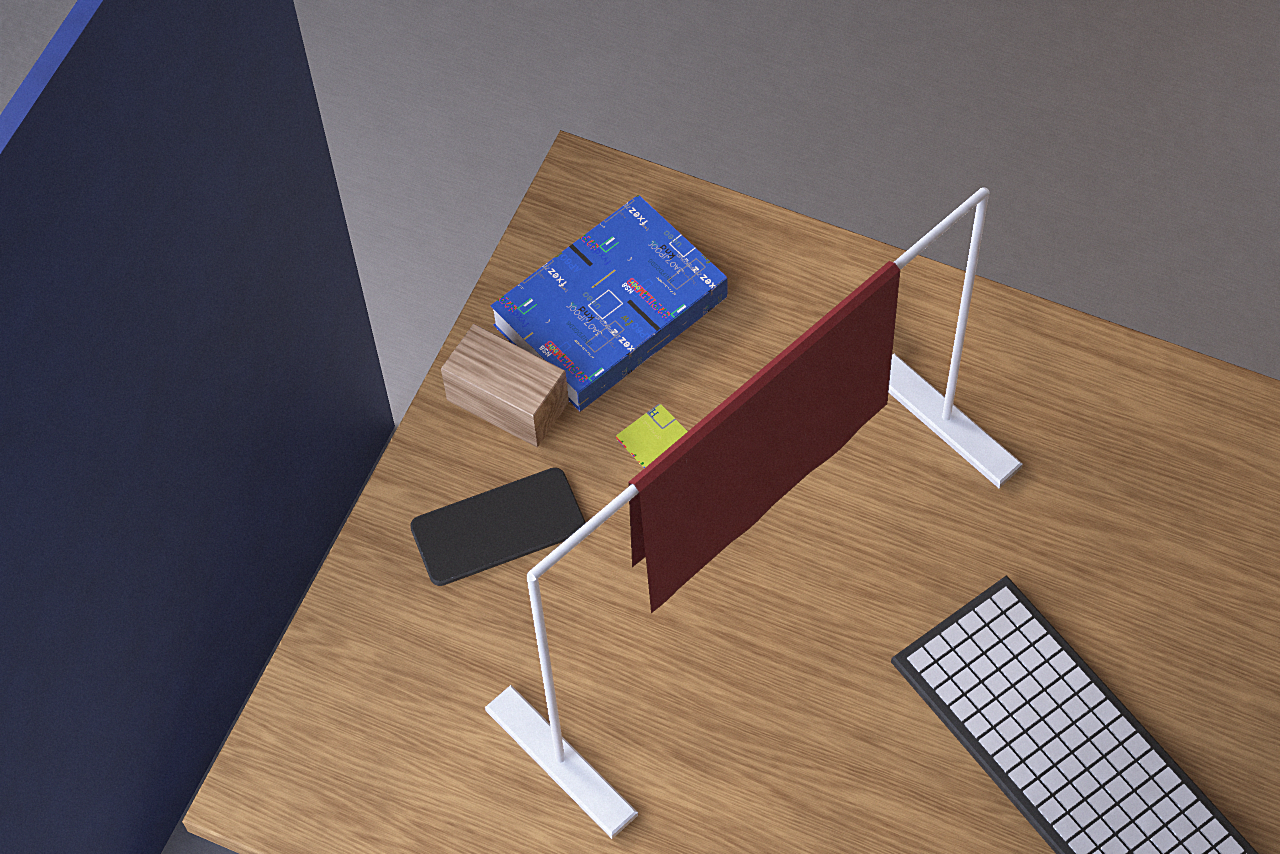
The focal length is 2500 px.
Please determine how far apart the phone located at [497, 526] and the keyboard located at [1058, 735] are.
A) 52 centimeters B) 15 centimeters C) 28 centimeters D) 98 centimeters
Answer: A
How far away from the viewer does the block located at [505, 385] sit?
A) 857 centimeters B) 224 centimeters C) 438 centimeters D) 115 centimeters
Answer: B
what's the real distance the book located at [611, 300] to the block located at [505, 385]
A) 7 centimeters B) 4 centimeters C) 28 centimeters D) 14 centimeters
Answer: D
is pixel [680, 526] more distant from the lens than the phone located at [497, 526]
A) No B) Yes
Answer: A
